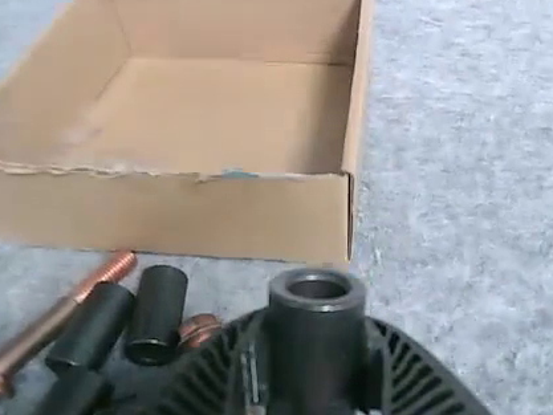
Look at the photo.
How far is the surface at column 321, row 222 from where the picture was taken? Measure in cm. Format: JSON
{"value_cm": 22.3}
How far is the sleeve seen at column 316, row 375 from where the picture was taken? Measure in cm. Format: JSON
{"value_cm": 11.5}
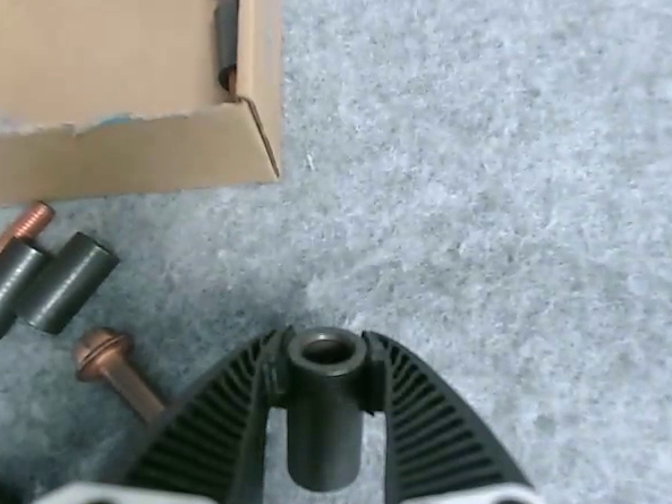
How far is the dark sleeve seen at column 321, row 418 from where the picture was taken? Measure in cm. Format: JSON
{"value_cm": 11.5}
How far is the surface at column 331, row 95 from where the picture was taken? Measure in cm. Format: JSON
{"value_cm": 21.6}
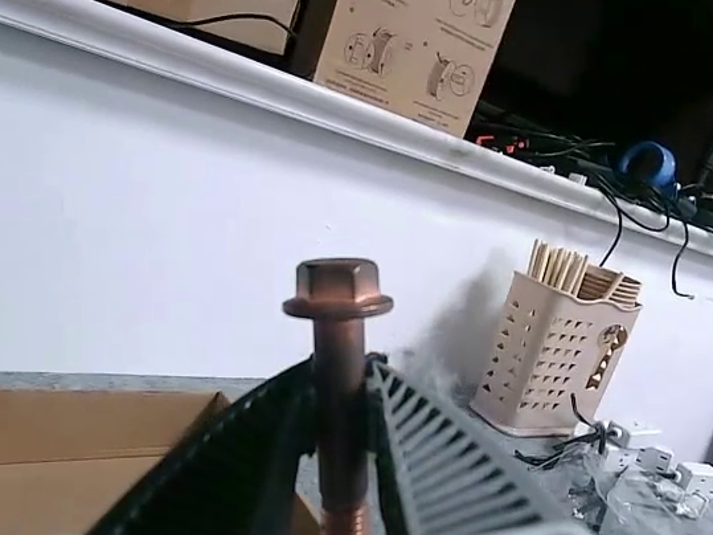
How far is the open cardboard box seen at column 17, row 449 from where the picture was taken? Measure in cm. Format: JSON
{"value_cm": 34.0}
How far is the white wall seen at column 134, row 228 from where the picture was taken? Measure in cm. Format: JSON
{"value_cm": 45.5}
